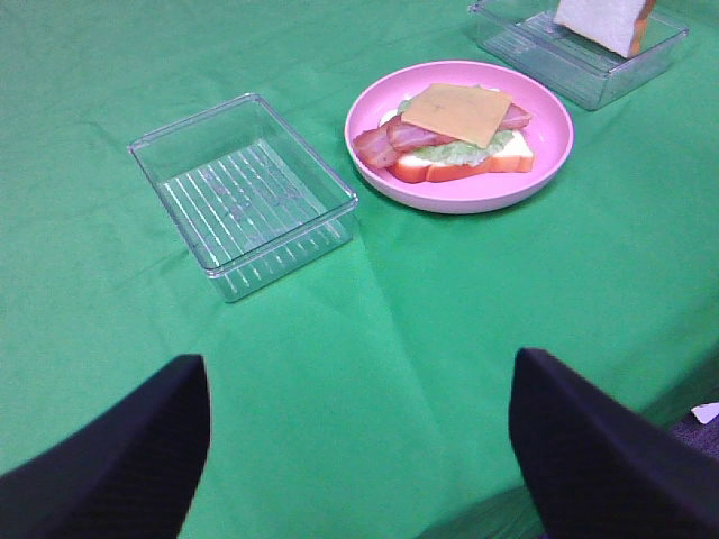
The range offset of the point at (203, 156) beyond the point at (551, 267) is 4 inches.
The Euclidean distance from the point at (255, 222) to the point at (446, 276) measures 7 inches.
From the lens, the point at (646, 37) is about 24 inches away.
